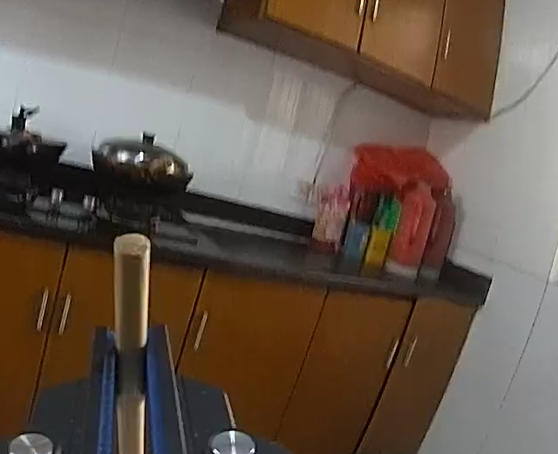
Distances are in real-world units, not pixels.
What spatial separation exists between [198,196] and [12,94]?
0.78 meters

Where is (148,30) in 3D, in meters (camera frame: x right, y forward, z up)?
(-0.442, 1.790, 0.704)

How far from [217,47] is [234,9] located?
0.18 meters

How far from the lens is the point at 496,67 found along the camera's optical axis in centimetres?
211.6

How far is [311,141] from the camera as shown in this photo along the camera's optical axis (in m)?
2.18

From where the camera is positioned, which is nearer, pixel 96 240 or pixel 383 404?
pixel 96 240

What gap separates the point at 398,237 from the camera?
2.08 meters

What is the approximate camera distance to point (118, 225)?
1.42m

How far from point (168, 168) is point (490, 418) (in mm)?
1488

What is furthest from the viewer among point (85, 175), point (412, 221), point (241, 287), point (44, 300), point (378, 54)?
point (412, 221)

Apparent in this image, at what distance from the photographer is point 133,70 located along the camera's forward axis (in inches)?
70.61

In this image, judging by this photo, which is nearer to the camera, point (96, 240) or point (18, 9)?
point (96, 240)

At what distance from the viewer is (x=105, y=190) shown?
60.69 inches

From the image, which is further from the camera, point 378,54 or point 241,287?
point 378,54

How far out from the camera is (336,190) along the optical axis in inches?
86.31

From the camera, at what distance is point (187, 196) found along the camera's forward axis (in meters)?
1.98

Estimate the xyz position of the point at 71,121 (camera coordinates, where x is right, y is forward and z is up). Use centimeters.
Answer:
(-70.8, 172.6, 36.7)

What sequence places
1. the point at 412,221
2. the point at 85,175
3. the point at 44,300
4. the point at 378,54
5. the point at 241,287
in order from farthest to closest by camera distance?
the point at 412,221, the point at 378,54, the point at 85,175, the point at 241,287, the point at 44,300

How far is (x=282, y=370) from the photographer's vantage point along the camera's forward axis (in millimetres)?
1653

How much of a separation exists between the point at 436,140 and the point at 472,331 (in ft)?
2.91

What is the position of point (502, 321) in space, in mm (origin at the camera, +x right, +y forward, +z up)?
(881, 1923, -354)

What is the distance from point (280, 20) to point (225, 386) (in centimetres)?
114.1

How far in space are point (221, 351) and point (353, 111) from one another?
1.21 meters
